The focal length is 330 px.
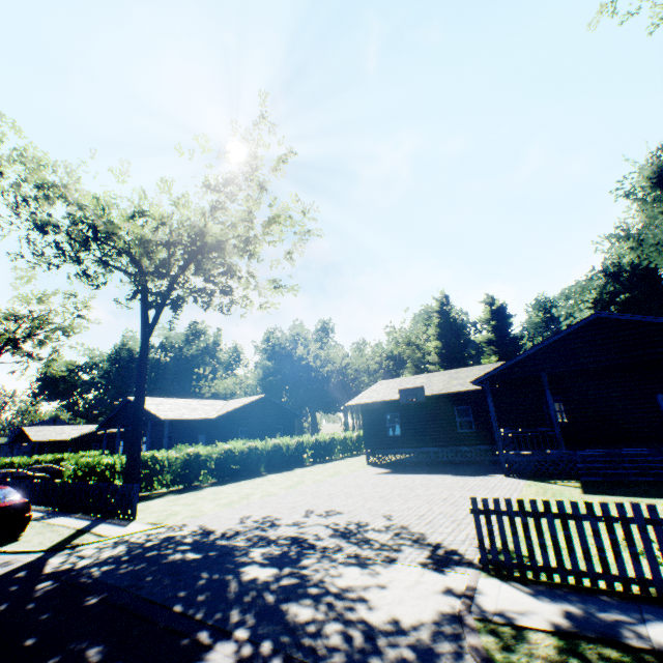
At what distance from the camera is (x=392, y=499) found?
12555 mm

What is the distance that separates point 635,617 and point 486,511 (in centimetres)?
213

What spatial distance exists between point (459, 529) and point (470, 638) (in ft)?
16.0

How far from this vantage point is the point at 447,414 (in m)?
22.2

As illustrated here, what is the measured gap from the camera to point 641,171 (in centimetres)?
2659

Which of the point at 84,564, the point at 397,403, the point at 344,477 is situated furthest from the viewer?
the point at 397,403

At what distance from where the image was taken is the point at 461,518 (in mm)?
9477

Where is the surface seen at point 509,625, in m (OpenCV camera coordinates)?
(2.30, 3.80, 4.29)

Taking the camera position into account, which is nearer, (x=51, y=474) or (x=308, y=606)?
(x=308, y=606)

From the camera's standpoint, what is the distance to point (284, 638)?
14.7ft

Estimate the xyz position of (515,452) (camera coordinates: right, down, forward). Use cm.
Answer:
(859, 564, 1548)

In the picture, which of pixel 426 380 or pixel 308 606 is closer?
pixel 308 606

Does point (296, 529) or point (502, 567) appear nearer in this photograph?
point (502, 567)

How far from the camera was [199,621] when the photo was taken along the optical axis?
5102 mm

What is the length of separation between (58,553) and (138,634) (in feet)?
21.1

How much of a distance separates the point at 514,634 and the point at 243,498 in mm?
13272

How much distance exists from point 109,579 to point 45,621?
1537mm

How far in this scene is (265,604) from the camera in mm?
5402

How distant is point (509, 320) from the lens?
58.0 m

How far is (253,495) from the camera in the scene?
15.7m

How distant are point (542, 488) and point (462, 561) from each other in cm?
810

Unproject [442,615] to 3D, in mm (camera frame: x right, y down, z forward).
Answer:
(1573, 4018, 4684)

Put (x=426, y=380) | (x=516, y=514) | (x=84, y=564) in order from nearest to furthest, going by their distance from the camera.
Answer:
(x=516, y=514), (x=84, y=564), (x=426, y=380)
